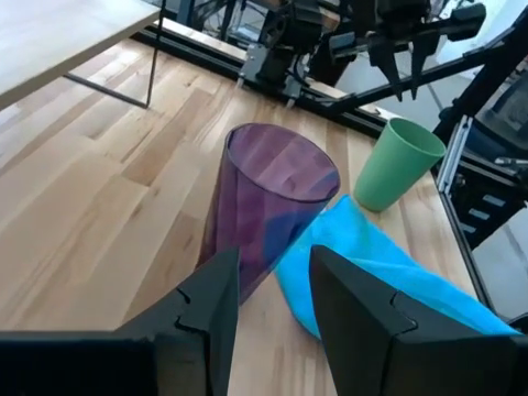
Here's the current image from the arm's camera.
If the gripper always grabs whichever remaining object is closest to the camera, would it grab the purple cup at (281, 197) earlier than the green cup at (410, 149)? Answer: yes
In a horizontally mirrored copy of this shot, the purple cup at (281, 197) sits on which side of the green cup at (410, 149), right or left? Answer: right
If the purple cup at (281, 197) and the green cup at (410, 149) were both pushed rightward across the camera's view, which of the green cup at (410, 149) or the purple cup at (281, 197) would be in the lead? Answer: the green cup
